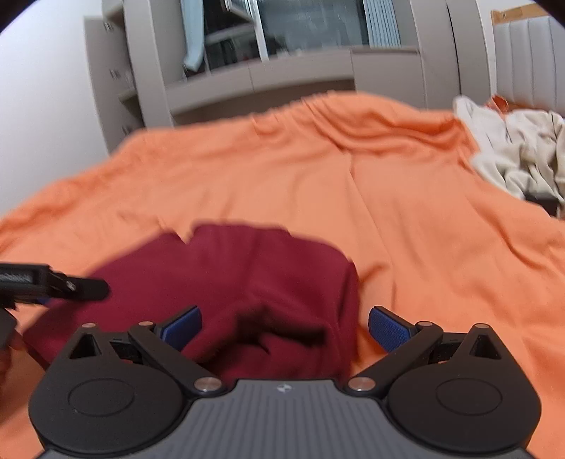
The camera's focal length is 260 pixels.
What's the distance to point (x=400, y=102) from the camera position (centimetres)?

Approximately 140.4 cm

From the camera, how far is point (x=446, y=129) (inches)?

Approximately 21.7 in

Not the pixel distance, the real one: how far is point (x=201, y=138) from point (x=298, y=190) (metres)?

Approximately 0.752 m

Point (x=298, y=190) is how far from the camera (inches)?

Approximately 18.7 in

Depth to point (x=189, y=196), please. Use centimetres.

Approximately 56.6 cm

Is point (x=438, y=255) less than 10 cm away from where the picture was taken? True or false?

False

